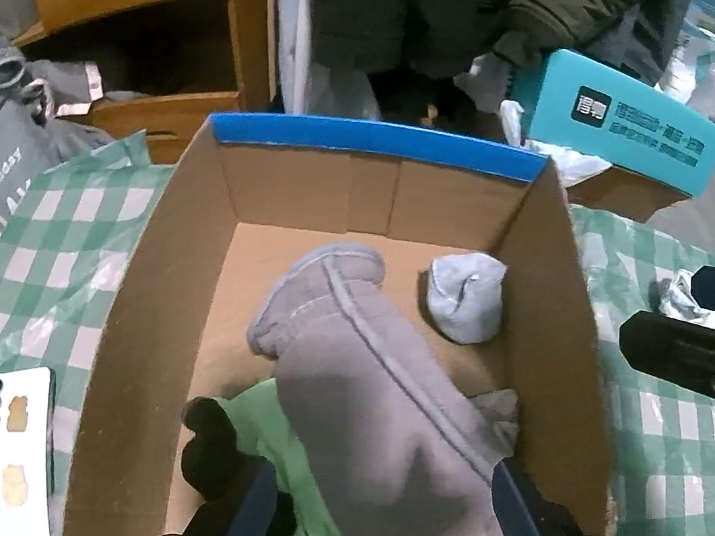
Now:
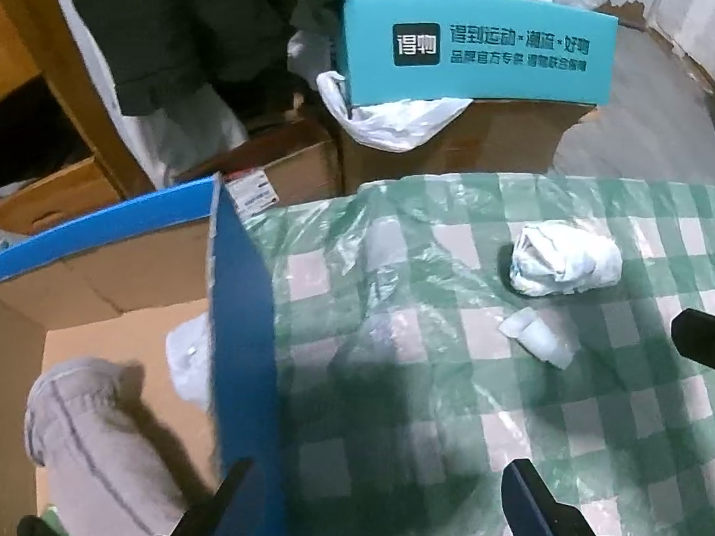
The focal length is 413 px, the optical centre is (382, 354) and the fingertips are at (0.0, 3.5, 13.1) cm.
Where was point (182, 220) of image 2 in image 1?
[496, 173]
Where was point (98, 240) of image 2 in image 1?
[406, 152]
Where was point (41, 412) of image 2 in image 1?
[311, 281]
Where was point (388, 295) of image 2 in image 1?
[593, 289]
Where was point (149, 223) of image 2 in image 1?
[463, 161]
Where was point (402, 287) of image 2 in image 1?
[600, 286]
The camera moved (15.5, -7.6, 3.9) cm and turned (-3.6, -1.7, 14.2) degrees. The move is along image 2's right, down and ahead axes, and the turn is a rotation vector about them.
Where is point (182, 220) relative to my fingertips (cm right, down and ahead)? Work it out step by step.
Match in image 1: (496, 173)
Lens distortion: too large to triangulate
Estimated depth ~ 19.2 cm
Right of the camera ~ -10.5 cm
Down from the camera ~ -7.1 cm
Offset = (right, down, depth) - fingertips = (-10.5, -7.1, 19.2) - (0.0, 3.5, 13.1) = (-10.5, -10.6, 6.1) cm
Between the fingers? no
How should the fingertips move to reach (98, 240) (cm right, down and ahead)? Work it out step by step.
Match in image 1: (406, 152)
Lens distortion: too large to triangulate
Estimated depth ~ 18.8 cm
Right of the camera ~ -16.1 cm
Down from the camera ~ -6.5 cm
Offset = (right, down, depth) - fingertips = (-16.1, -6.5, 18.8) - (0.0, 3.5, 13.1) = (-16.1, -10.0, 5.7) cm
Between the fingers? no
